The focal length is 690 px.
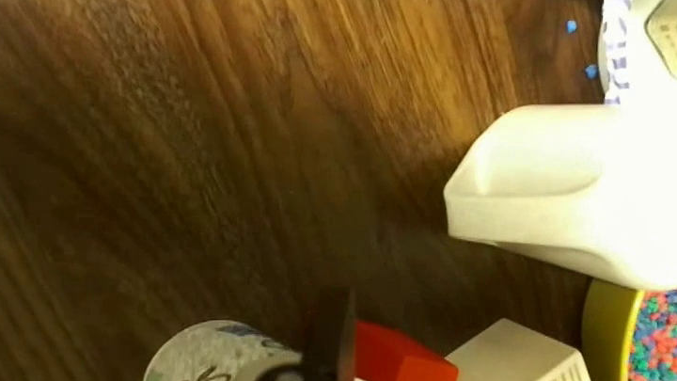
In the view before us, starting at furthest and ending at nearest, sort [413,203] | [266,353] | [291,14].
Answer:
[413,203] > [291,14] > [266,353]

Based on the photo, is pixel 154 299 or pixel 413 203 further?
pixel 413 203

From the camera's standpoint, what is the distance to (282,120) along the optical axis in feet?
1.008

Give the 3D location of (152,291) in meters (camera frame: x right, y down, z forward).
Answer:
(-0.076, 0.042, 0.295)

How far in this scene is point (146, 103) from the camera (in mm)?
286

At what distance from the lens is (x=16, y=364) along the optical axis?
0.917ft

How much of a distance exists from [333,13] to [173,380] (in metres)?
0.167

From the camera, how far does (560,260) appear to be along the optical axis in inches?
11.41

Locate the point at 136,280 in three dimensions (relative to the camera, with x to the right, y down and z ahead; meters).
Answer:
(-0.082, 0.037, 0.293)

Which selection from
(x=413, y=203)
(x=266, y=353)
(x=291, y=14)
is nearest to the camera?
(x=266, y=353)

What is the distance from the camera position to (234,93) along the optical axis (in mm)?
299

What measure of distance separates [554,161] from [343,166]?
96 mm

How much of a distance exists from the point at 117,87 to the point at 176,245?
67mm

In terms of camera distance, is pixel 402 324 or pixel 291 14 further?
pixel 402 324

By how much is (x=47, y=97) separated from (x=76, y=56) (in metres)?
0.019

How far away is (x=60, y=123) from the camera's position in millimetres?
275

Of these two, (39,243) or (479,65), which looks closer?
(39,243)

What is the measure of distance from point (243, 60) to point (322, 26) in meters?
0.038

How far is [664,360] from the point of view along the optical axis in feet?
1.246

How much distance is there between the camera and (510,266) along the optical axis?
1.193 ft

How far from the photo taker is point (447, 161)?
1.118ft

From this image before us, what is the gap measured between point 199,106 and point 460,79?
12.6 centimetres

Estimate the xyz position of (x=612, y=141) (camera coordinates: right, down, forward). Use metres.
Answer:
(0.107, -0.019, 0.261)
